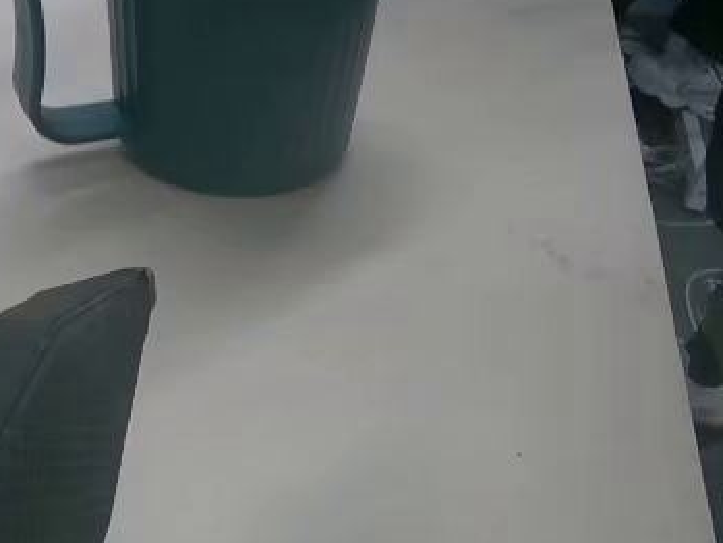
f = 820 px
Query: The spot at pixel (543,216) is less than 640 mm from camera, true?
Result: yes
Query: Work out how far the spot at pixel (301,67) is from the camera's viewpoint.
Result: 218 mm
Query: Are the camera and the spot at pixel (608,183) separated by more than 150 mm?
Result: yes
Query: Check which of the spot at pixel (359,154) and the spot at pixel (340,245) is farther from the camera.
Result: the spot at pixel (359,154)
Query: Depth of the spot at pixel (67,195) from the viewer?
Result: 230 mm
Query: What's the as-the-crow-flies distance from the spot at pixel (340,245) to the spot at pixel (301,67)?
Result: 50 mm
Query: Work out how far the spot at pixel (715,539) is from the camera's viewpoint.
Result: 173 mm
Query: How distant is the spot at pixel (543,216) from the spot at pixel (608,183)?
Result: 36 mm
